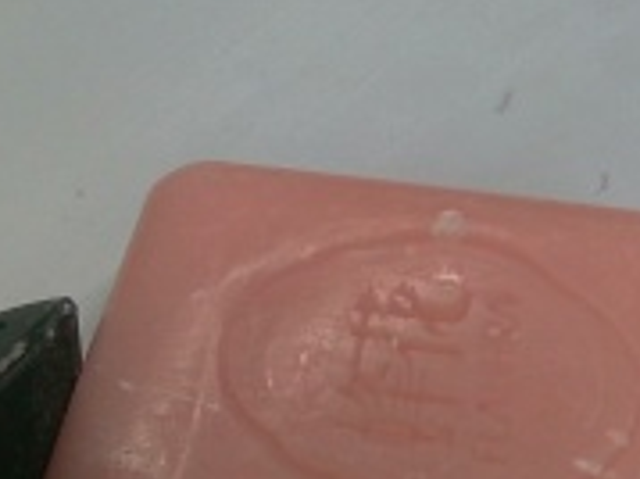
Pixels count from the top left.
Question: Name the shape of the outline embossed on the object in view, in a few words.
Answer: An oval

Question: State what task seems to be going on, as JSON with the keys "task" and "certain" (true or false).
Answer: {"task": "picking up or placing a pink bar that looks like soap", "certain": false}

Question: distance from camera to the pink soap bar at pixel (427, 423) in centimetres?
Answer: 7.3 cm

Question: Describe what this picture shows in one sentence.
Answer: A pink bar with rounded corners and an embossed oval design, which looks like soap, lies on a pale grey-white surface, with a dark gripper finger at the left edge.

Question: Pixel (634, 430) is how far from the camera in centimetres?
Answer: 7.1 cm

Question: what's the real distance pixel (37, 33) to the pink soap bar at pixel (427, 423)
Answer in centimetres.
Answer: 11.3 cm

